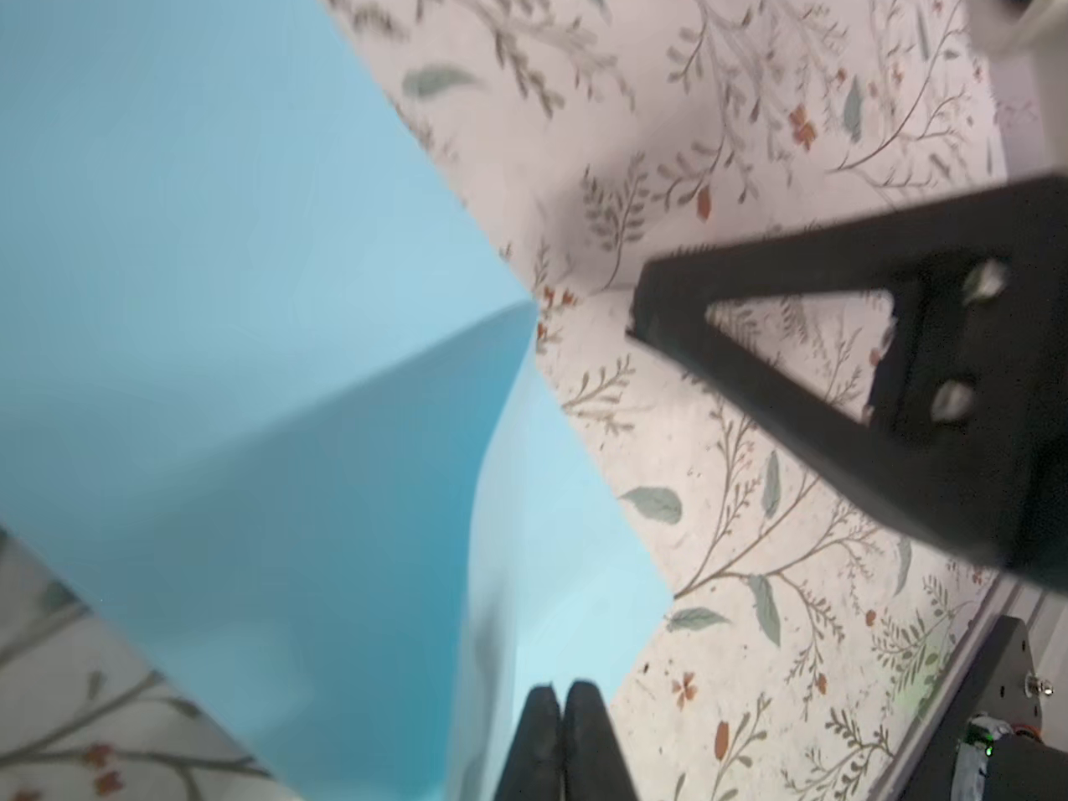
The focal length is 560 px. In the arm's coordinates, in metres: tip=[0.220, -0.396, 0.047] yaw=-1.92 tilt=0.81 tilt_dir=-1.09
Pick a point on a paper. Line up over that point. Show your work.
Paper: pixel (160, 287)
Where the gripper would land: (443, 646)
Offset right in the image ≈ -0.058 m
Offset up in the image ≈ 0.068 m
Image right, in the arm's axes = (cos(yaw), sin(yaw)) = (cos(-1.92), sin(-1.92)) = (-0.342, -0.940)
Image up, in the arm's axes = (-sin(yaw), cos(yaw)) = (0.940, -0.342)
Move = offset right · image right + offset up · image up = -0.058 · (-0.342, -0.940) + 0.068 · (0.940, -0.342) = (0.084, 0.031) m
New position = tip + move = (0.220, -0.396) + (0.084, 0.031) = (0.304, -0.365) m
Distance to move = √(0.084² + 0.031²) = 0.090 m
Already lined up (within 0.02 m)? 0.090 ≥ 0.02, so no
